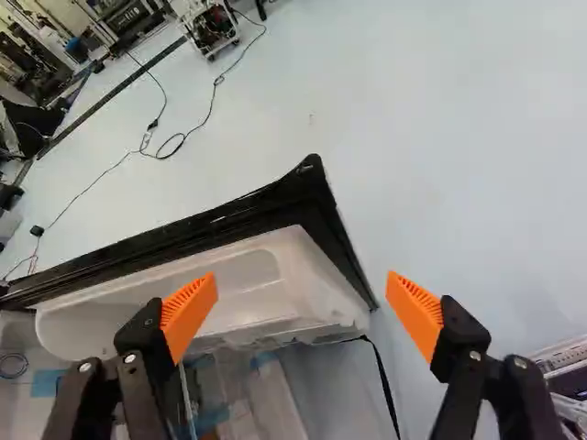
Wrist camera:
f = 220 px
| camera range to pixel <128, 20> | 4.442 m |
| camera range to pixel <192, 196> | 1.585 m |
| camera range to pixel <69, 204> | 2.281 m |
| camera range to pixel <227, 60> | 2.505 m |
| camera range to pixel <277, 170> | 1.398 m |
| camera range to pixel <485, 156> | 0.962 m |
